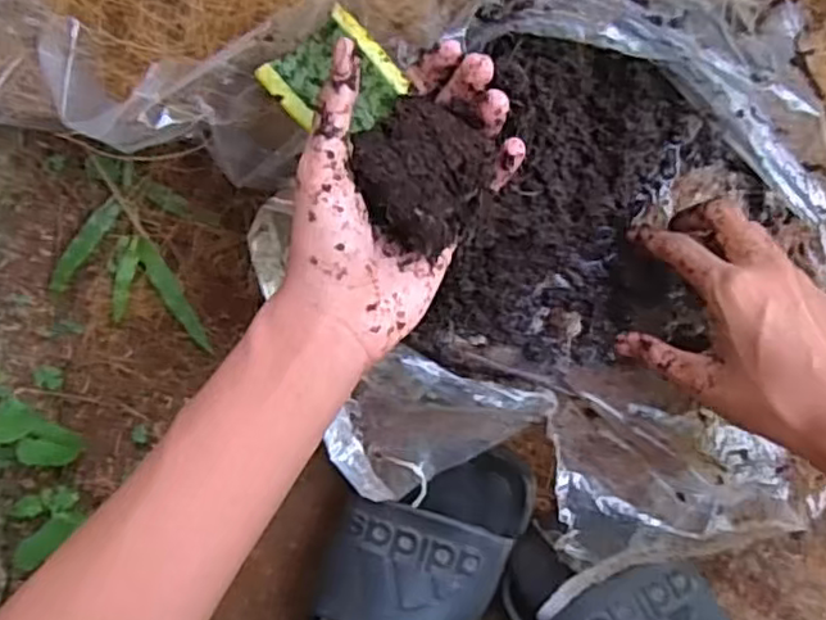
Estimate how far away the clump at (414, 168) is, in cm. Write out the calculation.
Edges: (379, 237), (494, 136)
Physical size ≈ 7.3 cm
Apparent size = sqrt((494 - 379)^2 + (237 - 136)^2) = 153 px
Focal length ≈ 790 px
Distance = focal length * physical size / apparent size = 790 * 7.3 / 153 = 37.7 cm
